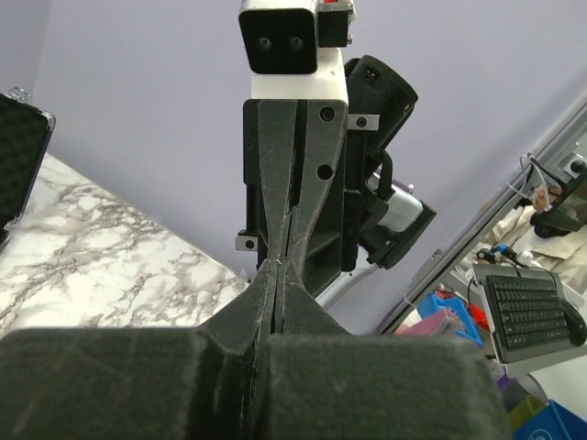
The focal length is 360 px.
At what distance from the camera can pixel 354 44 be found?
683 millimetres

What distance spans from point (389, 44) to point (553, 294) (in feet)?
2.097

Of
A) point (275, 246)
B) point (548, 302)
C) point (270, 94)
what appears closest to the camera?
point (275, 246)

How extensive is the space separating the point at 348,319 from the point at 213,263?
37.3 centimetres

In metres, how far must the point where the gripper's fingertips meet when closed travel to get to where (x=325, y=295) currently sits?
0.455

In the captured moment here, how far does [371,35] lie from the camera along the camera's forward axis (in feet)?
2.203

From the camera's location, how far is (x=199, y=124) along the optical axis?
2.694 feet

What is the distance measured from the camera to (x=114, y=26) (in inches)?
30.49

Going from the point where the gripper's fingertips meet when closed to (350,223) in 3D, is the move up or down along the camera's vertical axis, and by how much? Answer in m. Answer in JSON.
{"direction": "up", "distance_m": 0.019}

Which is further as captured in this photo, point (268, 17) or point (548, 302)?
point (548, 302)

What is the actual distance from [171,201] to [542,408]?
7.914 ft

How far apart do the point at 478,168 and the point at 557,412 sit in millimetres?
1945

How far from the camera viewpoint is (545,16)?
1.995ft

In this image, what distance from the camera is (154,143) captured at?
33.97 inches

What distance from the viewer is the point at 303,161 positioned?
7.52 inches

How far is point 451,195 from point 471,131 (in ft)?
0.443

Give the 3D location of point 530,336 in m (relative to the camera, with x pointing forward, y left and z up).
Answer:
(0.649, -0.429, -0.206)

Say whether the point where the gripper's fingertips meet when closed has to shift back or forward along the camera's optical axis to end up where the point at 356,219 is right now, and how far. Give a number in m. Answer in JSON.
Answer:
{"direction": "forward", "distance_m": 0.067}

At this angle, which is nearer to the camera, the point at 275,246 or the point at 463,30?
the point at 275,246

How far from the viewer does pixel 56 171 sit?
0.841m

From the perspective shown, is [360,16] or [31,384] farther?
[360,16]

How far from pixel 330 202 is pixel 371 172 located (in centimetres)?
13.5

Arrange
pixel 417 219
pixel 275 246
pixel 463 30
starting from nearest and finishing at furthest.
1. pixel 275 246
2. pixel 417 219
3. pixel 463 30

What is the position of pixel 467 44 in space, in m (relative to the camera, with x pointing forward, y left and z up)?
(0.646, -0.312, 0.327)

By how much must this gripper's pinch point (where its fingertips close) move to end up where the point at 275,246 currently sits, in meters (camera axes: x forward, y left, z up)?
(0.014, 0.003, 0.009)

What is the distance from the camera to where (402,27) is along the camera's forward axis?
0.657 m

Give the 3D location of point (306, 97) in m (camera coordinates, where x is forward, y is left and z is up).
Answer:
(0.201, -0.006, 0.071)
